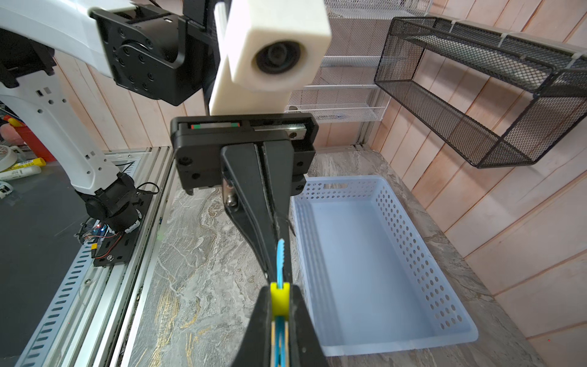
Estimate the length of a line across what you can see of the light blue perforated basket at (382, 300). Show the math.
Actual size ≈ 35.6 cm
Edges: (371, 175), (396, 350)
Size in pixels = √((396 − 371)² + (350 − 175)²) = 177 px
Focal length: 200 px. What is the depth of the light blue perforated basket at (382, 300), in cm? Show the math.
Depth = focal length × actual size ÷ size in pixels = 200 × 35.6 ÷ 177 = 40.2 cm
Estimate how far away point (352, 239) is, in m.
0.509
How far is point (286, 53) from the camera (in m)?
0.077
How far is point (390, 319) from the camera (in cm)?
39.2
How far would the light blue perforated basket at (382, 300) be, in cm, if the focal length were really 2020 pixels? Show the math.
Depth = focal length × actual size ÷ size in pixels = 2020 × 35.6 ÷ 177 = 406.3 cm
